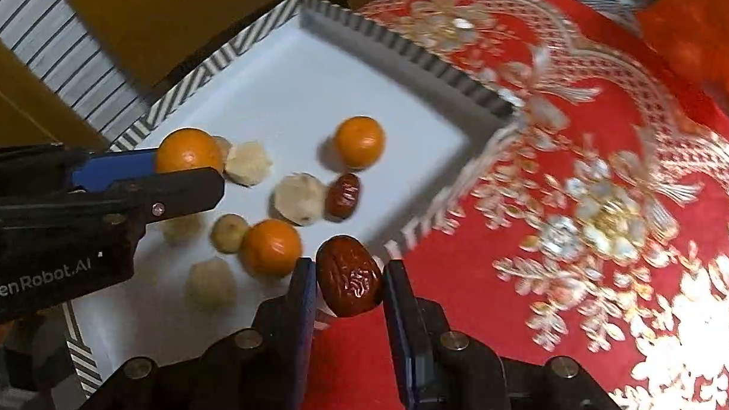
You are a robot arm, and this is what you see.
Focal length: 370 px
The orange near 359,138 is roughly 3.0 cm across.
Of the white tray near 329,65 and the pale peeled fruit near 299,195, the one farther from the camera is the white tray.
